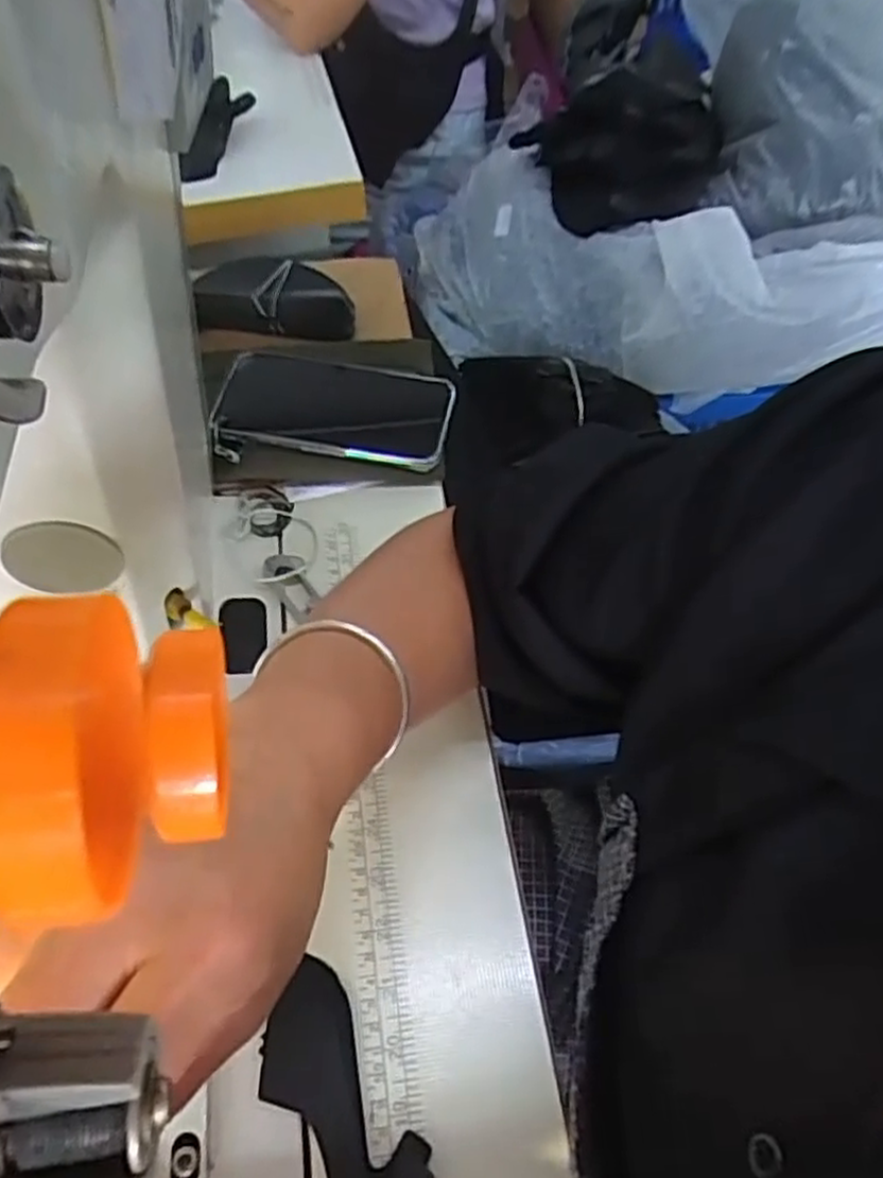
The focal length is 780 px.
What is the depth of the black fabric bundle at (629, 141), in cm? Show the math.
Endpoints: (553, 212), (712, 110)
True size ≈ 18.5 cm
Size in pixels = √((712 − 553)² + (212 − 110)²) = 189 px
Depth = focal length × true size ÷ size in pixels = 780 × 18.5 ÷ 189 = 76.3 cm
